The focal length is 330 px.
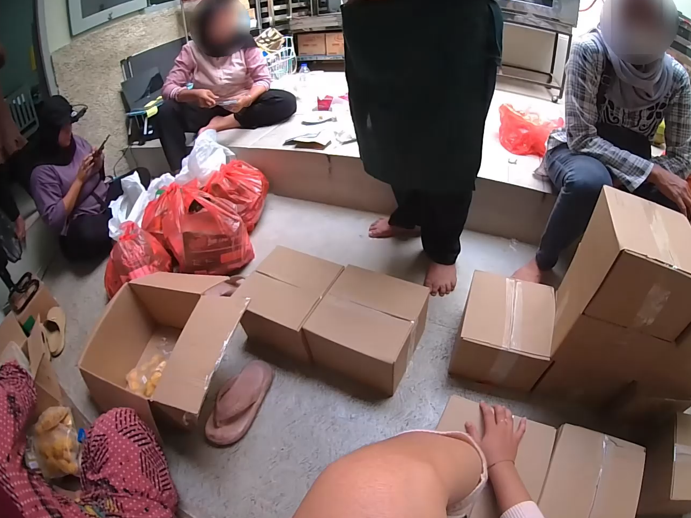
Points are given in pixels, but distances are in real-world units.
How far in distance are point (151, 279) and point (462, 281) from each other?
3.231 feet

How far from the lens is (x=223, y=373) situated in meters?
0.855

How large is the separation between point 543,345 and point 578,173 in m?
0.425

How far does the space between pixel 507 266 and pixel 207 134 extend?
1.321 meters

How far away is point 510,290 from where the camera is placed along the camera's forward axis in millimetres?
760

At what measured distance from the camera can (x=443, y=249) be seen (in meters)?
1.011

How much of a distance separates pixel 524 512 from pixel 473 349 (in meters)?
0.424

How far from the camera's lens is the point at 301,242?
1.269 metres

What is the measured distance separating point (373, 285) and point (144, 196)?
3.710 ft

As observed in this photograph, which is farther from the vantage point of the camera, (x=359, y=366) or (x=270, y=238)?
(x=270, y=238)

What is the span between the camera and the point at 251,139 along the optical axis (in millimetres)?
1444

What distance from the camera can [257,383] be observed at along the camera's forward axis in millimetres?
785

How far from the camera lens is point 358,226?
1305 mm

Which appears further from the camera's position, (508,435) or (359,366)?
(359,366)

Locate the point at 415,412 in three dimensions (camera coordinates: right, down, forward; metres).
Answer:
(0.161, 0.374, 0.727)

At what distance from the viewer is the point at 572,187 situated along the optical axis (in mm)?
672

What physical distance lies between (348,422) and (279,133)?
4.078ft

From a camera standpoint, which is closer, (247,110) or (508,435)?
(508,435)

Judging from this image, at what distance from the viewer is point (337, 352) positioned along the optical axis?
73.3cm

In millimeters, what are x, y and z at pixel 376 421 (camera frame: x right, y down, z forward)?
(63, 389, 723)

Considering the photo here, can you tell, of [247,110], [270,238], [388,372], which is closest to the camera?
[388,372]

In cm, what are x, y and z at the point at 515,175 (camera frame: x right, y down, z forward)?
(60.4, -31.0, 104.9)

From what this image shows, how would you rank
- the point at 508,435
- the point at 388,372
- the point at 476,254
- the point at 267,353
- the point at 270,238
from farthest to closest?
the point at 270,238, the point at 476,254, the point at 267,353, the point at 388,372, the point at 508,435
